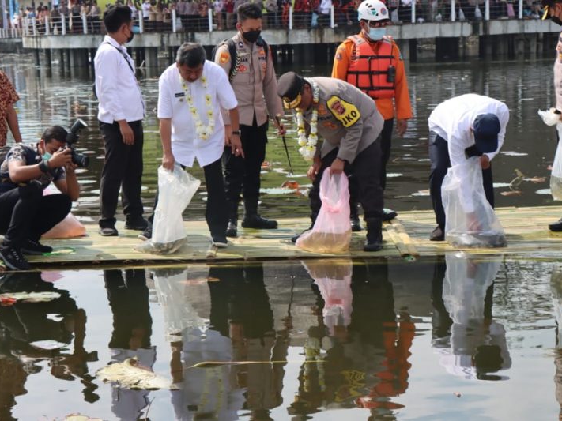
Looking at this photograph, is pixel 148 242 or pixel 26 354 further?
pixel 148 242

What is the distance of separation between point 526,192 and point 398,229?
451 centimetres

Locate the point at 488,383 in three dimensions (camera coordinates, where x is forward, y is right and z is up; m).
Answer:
(8.29, 0.95, -0.79)

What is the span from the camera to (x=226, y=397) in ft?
26.9

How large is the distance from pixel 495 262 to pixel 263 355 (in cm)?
345

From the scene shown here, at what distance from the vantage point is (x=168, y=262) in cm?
1253

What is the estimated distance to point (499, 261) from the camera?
40.3 ft

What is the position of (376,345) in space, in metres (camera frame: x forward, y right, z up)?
(9.37, 0.50, -0.70)

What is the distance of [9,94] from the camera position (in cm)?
1357

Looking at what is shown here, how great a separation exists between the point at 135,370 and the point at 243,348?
0.80 m

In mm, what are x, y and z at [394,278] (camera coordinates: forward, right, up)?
(11725, 738, -441)

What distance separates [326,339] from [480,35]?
61988 millimetres

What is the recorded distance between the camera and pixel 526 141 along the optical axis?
2446cm

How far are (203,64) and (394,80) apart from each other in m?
2.22

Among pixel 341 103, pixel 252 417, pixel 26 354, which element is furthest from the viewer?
pixel 341 103

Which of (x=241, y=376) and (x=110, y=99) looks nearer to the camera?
(x=241, y=376)

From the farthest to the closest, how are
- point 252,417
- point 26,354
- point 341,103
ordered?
point 341,103 → point 26,354 → point 252,417

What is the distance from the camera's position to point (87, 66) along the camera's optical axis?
78445 mm

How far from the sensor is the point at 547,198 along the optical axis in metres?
17.1

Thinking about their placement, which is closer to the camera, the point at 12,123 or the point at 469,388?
the point at 469,388

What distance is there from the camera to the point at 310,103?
1204cm

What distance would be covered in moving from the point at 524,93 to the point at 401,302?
29.8 metres

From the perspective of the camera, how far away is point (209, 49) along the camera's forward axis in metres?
71.3
